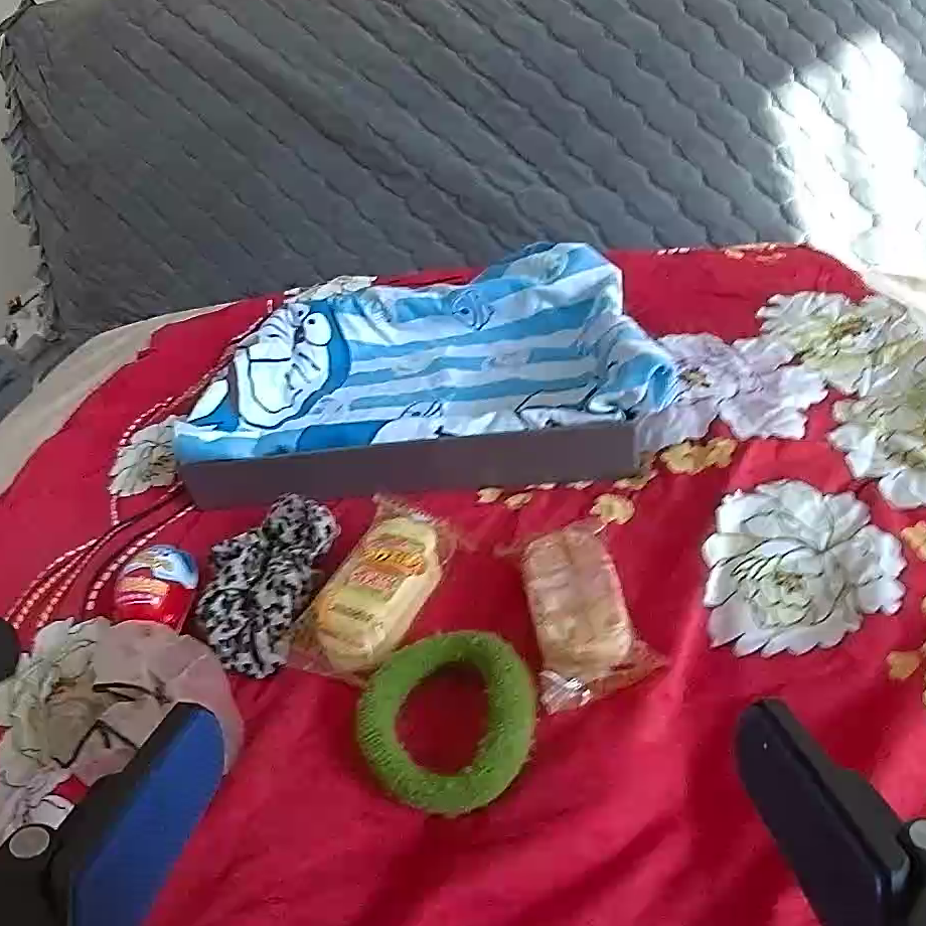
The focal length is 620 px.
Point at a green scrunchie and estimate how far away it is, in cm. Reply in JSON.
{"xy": [507, 739], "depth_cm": 22.4}
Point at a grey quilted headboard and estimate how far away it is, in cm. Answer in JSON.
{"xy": [457, 66], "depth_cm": 58.4}
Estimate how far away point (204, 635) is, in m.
0.315
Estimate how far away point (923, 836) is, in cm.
6.2
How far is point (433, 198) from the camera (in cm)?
68.5
